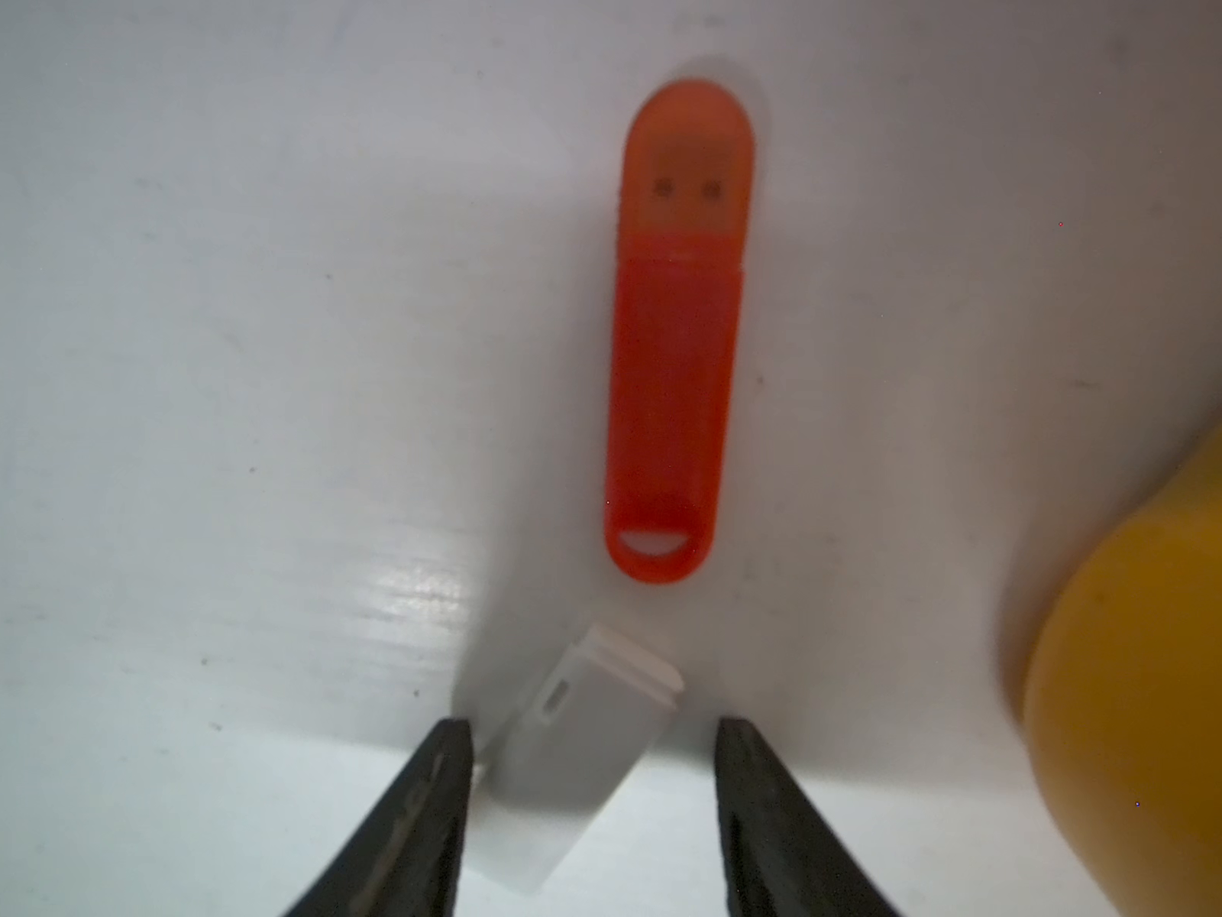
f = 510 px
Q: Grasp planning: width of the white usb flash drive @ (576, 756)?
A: 2.4 cm
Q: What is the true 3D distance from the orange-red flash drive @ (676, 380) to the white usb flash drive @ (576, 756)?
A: 6.6 cm
